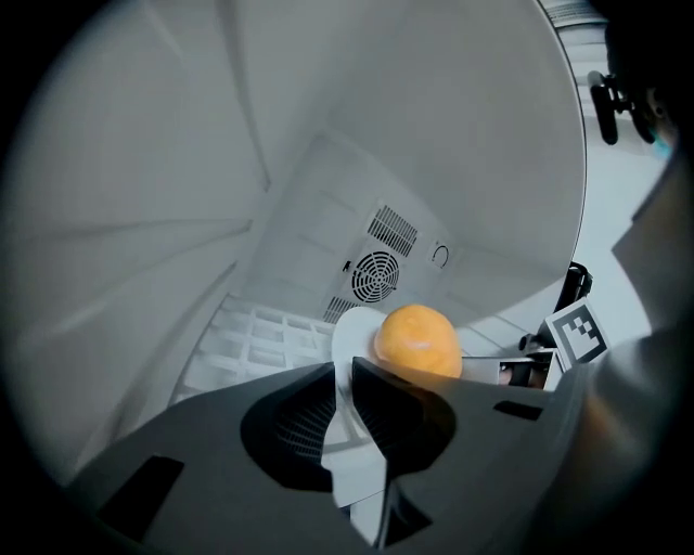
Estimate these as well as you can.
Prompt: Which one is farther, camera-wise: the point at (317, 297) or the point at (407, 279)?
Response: The point at (407, 279).

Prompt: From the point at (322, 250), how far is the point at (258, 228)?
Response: 79 mm.

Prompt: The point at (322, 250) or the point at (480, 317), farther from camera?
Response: The point at (480, 317).

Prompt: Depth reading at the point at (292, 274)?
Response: 198 mm.

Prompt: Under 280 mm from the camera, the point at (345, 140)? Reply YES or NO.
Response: YES.

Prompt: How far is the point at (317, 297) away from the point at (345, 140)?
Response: 204 mm.

